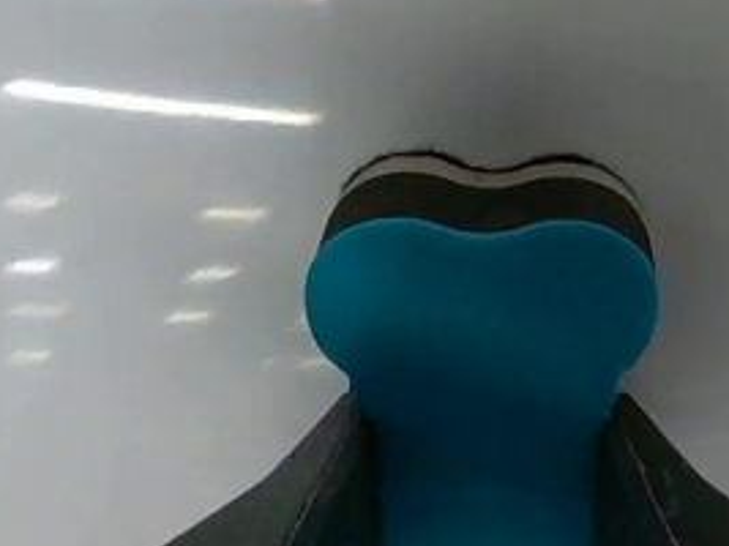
Operator: From where this photo was taken, how far away is the blue eraser block seen at (x=479, y=419)?
Robot: About 5.5in
Operator: Please report the distance between the lens and point (x=271, y=457).
Robot: About 7.4in
Operator: Distance, the blue eraser block seen at (x=479, y=419) to point (x=42, y=96)?
Robot: About 3.0in
Operator: What distance separates point (x=345, y=358) from point (x=506, y=348)?
Robot: About 0.8in
Operator: Estimate how far from the lens point (x=55, y=211) is.
Robot: About 6.5in
Operator: What's the depth to point (x=506, y=348)?
Robot: About 5.3in
Operator: What depth would a depth sensor at the camera report for point (x=192, y=361)?
Robot: About 7.0in
